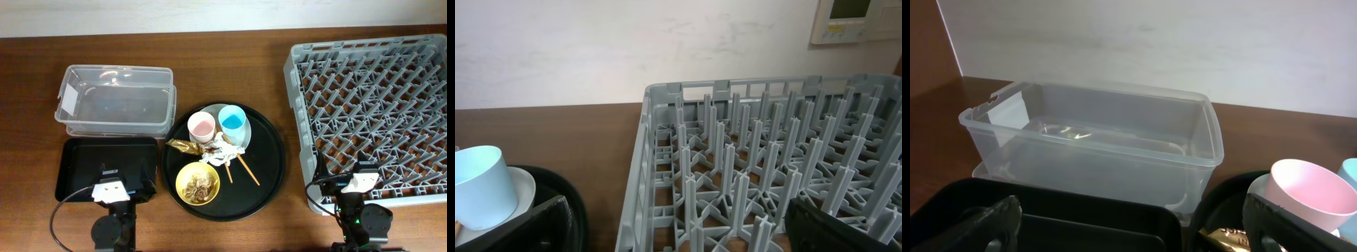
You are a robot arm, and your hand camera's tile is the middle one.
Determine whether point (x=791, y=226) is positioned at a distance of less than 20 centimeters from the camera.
Yes.
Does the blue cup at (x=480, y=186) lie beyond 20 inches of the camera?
No.
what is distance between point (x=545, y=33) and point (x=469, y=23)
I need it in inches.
Approx. 6.9 inches.
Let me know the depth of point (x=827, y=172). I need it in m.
Approx. 0.331 meters.
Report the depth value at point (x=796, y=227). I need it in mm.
Approx. 87 millimeters.
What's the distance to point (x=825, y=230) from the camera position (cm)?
Approx. 7.0 centimeters.
